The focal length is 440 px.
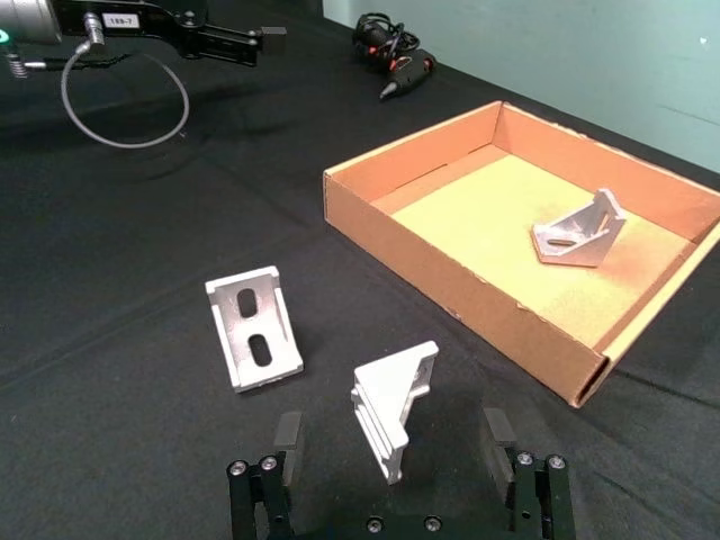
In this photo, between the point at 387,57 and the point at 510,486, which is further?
the point at 387,57

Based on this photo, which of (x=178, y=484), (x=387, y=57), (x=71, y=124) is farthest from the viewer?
(x=387, y=57)

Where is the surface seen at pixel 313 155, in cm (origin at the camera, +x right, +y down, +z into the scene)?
(-4.0, -10.0, 38.5)

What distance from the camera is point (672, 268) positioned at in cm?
30.1

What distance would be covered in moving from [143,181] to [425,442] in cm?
28.4

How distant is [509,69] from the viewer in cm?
79.1

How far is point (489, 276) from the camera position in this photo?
285 millimetres

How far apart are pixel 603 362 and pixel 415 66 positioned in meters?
0.41

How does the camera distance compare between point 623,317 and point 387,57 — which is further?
point 387,57

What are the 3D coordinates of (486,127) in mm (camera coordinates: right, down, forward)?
(114, -128, 395)

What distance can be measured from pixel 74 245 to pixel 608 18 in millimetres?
741

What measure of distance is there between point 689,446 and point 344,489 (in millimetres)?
165

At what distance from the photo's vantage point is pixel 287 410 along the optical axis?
0.692 feet

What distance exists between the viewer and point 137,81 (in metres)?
0.47

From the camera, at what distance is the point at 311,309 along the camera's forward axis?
0.26m

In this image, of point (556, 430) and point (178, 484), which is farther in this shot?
point (556, 430)

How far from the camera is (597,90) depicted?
2.272ft

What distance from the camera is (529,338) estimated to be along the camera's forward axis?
0.725 feet

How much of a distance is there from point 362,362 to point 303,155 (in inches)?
8.58

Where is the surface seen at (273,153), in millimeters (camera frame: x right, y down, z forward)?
(-74, -102, 384)

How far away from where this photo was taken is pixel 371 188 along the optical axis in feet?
1.07

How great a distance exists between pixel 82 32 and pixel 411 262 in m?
0.27

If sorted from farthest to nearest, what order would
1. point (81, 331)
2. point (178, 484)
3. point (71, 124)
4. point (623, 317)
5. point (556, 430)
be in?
point (71, 124), point (623, 317), point (81, 331), point (556, 430), point (178, 484)
